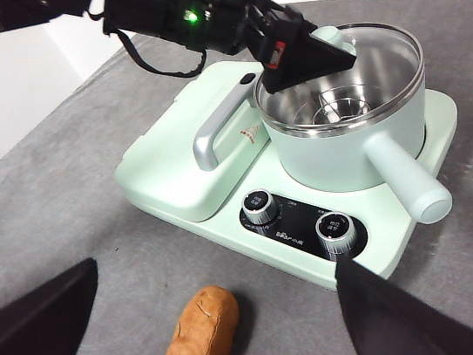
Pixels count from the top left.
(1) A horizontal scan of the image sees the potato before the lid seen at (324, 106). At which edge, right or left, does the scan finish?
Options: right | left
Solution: right
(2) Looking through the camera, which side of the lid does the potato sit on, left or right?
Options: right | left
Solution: left
